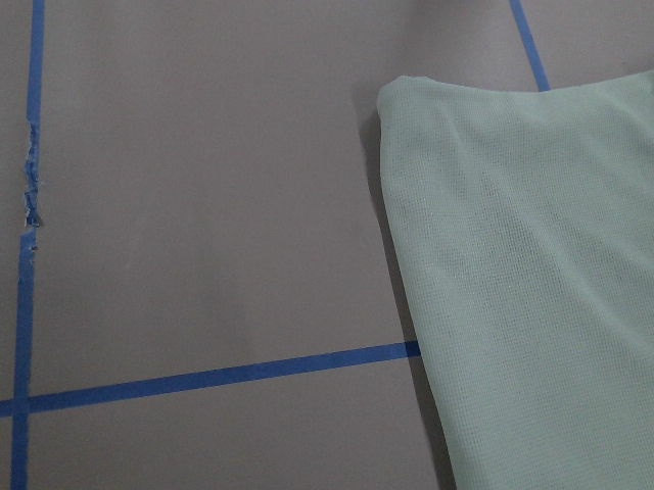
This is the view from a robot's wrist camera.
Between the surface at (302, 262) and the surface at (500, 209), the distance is 0.149 m.
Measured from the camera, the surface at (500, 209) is 0.348 m away.
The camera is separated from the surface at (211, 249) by 0.328 m.
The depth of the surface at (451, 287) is 0.325 m.
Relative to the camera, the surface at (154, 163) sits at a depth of 0.346 m.
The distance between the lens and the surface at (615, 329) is 0.325 m.
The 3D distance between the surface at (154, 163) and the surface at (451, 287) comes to 0.229 m.
